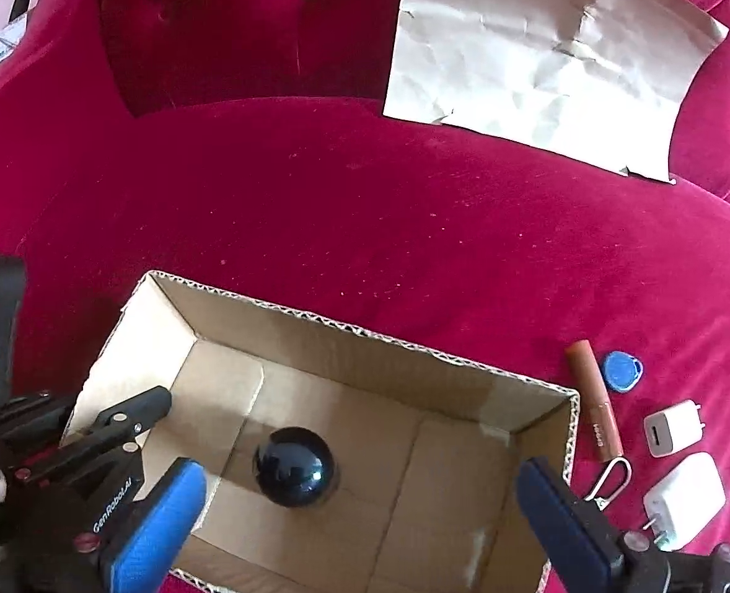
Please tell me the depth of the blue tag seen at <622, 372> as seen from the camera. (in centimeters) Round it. The estimated depth of the blue tag seen at <622, 372> from the camera is 20cm.
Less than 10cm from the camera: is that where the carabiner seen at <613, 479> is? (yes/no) no
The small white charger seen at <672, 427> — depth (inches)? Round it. The depth of the small white charger seen at <672, 427> is 6in.
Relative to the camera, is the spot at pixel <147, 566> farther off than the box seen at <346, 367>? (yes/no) no
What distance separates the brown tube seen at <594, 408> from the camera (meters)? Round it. The z-distance from the camera to the brown tube seen at <594, 408> is 0.18m.
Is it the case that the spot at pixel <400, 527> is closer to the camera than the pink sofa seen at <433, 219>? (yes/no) yes
